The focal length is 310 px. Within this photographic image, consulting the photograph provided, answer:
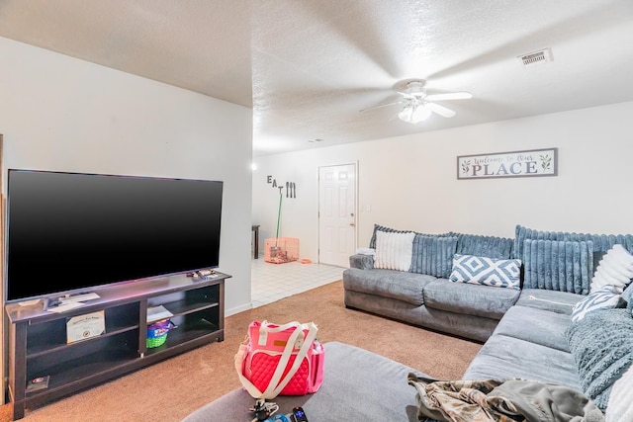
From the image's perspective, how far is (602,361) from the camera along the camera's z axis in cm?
120

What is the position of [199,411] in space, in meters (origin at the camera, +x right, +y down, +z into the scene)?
(-0.48, 0.82, 1.26)

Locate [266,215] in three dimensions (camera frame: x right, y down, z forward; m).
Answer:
(-1.17, 0.12, 7.17)

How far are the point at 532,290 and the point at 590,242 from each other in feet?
2.24

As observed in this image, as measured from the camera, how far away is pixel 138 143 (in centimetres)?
265

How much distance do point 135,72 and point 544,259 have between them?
403 cm

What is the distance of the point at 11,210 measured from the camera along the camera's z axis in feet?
5.90

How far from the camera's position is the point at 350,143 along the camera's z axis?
5.58 meters

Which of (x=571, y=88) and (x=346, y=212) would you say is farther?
(x=346, y=212)

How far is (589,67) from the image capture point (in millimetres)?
2400

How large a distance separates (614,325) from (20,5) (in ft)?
11.1

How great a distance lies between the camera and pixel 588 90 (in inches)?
113

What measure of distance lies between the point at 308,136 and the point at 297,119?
111 centimetres

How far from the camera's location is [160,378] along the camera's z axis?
7.28 ft

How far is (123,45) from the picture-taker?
82.9 inches

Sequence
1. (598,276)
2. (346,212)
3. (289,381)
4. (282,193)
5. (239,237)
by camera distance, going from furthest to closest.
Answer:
(282,193) > (346,212) > (239,237) > (598,276) > (289,381)

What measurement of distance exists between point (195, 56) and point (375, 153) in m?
3.55

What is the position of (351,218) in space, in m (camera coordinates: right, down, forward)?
(0.65, 0.15, 5.67)

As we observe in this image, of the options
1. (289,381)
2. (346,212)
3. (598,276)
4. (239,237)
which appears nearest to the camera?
(289,381)

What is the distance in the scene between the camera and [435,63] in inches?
93.0

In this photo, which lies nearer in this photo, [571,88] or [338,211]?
[571,88]

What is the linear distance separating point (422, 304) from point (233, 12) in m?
2.92

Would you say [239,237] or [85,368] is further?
[239,237]
